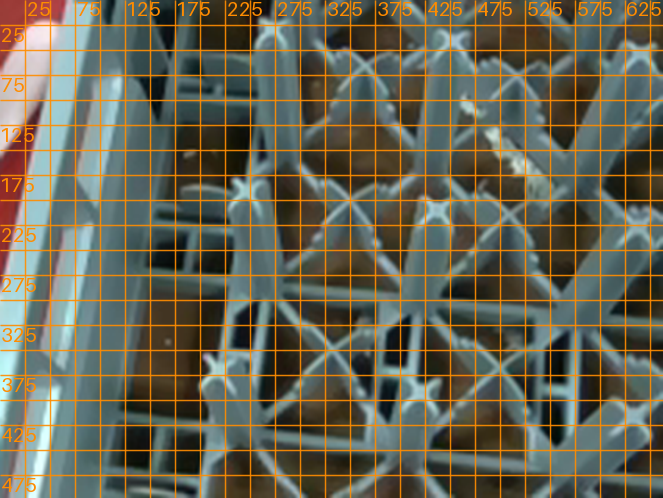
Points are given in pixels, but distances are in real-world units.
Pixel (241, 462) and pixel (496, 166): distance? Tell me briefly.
Around 14.2 centimetres, point to point.

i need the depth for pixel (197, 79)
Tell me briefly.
The depth is 38.2 centimetres.

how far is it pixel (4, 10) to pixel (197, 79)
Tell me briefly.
roughly 9.7 centimetres

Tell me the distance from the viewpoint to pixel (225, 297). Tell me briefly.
35.6 centimetres or so.

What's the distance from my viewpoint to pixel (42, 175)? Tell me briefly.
Depth: 27.5 centimetres.

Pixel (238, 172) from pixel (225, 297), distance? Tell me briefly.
About 4.9 centimetres.

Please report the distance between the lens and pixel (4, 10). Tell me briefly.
41.2 centimetres from the camera.

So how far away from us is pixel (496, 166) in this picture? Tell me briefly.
37.7 centimetres, roughly.

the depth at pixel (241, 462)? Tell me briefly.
The camera is 33.3 centimetres from pixel (241, 462).

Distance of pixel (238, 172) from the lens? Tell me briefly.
The camera is 37.5 centimetres from pixel (238, 172).

